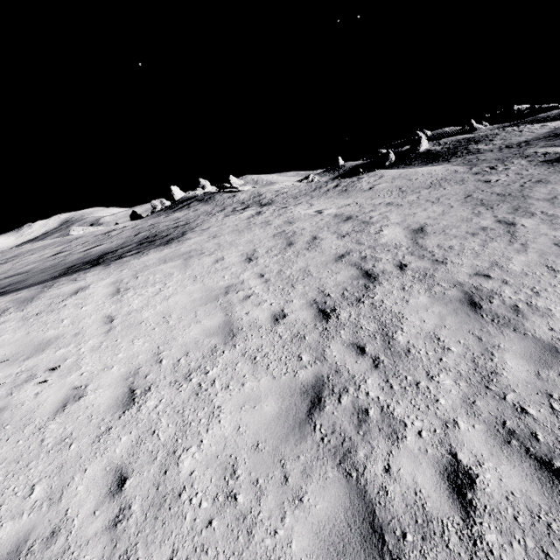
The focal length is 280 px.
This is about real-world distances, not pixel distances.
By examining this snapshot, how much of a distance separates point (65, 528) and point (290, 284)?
241 inches

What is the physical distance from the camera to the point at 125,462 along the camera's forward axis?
3.80 metres

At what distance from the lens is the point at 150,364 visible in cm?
543

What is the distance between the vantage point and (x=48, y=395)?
498 centimetres

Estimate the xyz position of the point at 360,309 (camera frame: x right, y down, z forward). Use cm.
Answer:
(183, 67, 639)

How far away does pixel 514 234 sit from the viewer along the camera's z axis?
8734 mm

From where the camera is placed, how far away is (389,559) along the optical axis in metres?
2.69

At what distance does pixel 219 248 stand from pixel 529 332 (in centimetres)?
944

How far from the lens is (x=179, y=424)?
4223 mm

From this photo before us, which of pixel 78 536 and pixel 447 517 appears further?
pixel 78 536

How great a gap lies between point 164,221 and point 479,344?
2394cm

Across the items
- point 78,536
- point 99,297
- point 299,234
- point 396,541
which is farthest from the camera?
point 299,234

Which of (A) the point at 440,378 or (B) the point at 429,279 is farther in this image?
(B) the point at 429,279

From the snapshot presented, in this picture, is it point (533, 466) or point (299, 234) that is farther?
point (299, 234)

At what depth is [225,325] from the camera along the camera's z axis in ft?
20.7

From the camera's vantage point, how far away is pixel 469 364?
15.1ft

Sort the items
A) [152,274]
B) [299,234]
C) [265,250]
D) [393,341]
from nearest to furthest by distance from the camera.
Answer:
[393,341], [152,274], [265,250], [299,234]

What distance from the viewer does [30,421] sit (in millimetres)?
4527

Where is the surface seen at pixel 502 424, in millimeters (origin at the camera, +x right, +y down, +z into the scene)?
(2917, 1897, 3668)

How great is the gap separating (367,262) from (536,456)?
600cm

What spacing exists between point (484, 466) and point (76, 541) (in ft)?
15.4

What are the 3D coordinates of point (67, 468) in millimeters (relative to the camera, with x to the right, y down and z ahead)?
(-2880, 2560, 3801)

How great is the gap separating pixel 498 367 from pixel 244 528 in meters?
4.31
